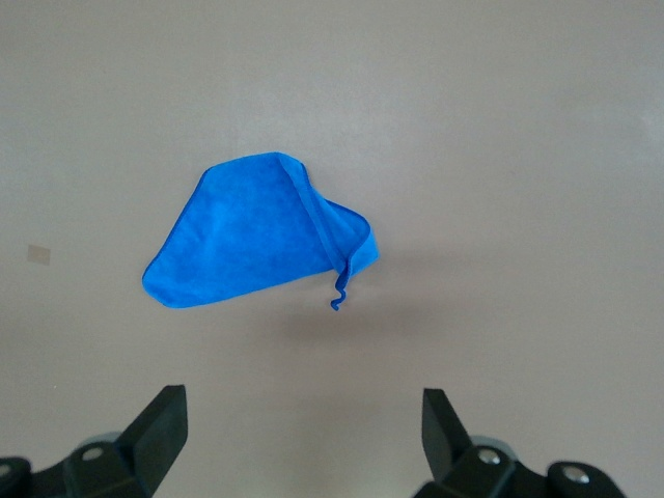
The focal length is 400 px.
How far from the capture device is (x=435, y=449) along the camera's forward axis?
0.129 m

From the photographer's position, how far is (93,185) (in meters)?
0.537

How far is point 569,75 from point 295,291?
46.9 centimetres

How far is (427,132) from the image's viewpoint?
1.759 feet

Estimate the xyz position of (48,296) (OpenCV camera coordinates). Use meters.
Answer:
(-0.402, 0.064, 0.559)

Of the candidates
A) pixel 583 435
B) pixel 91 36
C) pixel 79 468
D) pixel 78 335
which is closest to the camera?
pixel 79 468

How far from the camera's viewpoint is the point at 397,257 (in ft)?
1.840

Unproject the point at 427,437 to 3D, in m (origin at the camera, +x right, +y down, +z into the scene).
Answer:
(0.033, 0.065, 0.140)

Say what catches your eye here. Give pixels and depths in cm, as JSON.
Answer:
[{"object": "towel", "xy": [254, 233], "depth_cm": 55.0}]

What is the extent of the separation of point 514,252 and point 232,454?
50.9 centimetres

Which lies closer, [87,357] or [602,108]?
[602,108]

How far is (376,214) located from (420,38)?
9.23 inches

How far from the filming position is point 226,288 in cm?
56.0

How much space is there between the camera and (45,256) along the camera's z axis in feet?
1.806

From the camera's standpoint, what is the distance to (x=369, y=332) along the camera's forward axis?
0.576 m

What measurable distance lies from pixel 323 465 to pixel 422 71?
58.3cm

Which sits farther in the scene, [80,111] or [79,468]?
[80,111]

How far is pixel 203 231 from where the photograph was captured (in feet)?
1.799
